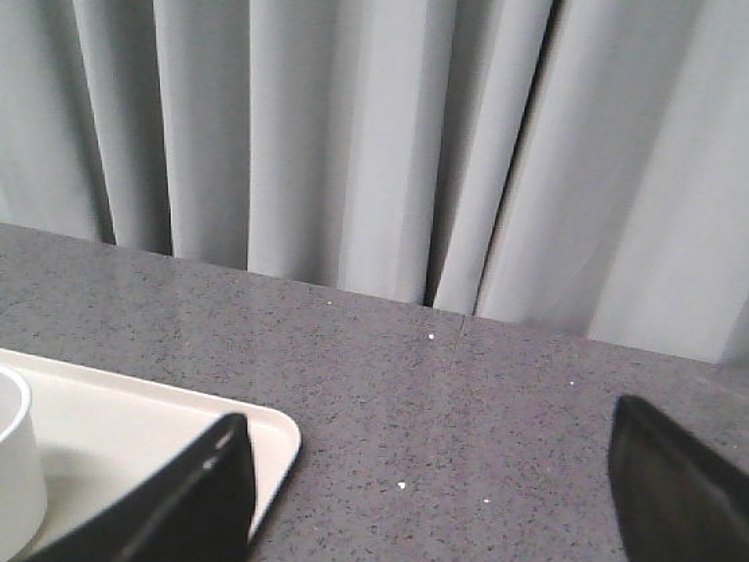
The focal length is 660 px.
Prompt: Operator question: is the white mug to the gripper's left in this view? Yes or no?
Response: yes

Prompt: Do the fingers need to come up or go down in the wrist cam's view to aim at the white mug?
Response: down

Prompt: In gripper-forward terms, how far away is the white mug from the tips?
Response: 19.7 cm

